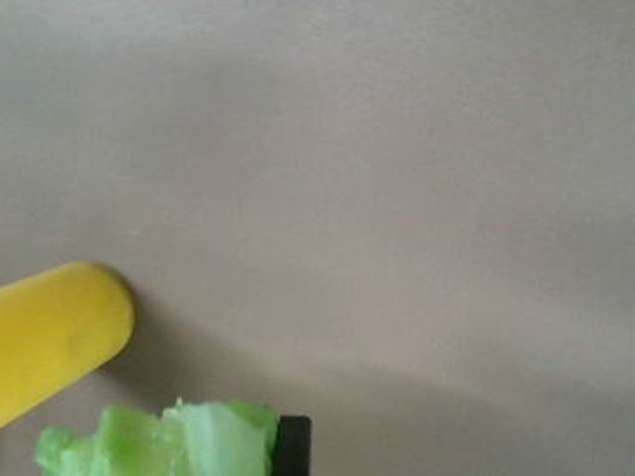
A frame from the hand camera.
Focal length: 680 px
Estimate the distance between the camera and pixel column 7, row 349. Reply in plain English.
That's 230 millimeters.
What's the z-distance of pixel column 567, row 181 from the camera? Reply in plain English.
Roughly 241 millimeters.
At what distance from the camera does pixel column 592, row 333 appear? Reply in plain English.
Around 249 millimeters.
Depth of pixel column 586, row 286 from the viewer? Reply in plain English.
It's about 247 millimeters away.
Depth to pixel column 252, row 100, please. Reply in plain English.
Close to 265 millimeters.
camera to pixel column 581, row 273 distance pls
Reply in plain English.
246 millimeters.
Estimate the camera's range to pixel column 237, row 44. Reply in plain English.
I'd say 263 millimeters.
